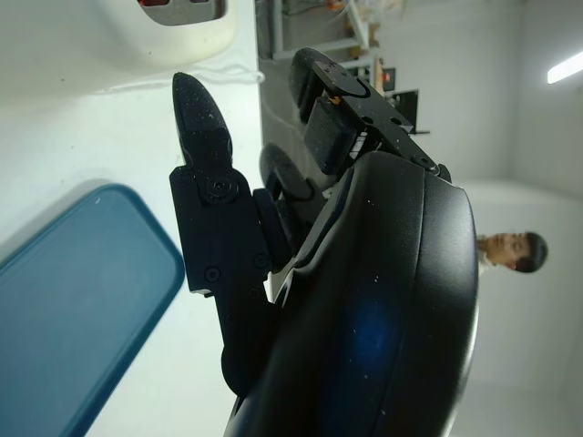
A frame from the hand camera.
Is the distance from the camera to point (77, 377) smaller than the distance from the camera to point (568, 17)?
yep
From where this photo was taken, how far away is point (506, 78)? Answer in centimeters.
287
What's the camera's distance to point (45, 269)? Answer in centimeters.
23
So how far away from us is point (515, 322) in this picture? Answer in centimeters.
263
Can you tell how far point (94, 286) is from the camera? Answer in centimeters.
27
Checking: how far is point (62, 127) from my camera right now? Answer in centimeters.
24
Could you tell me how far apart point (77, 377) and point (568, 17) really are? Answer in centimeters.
394
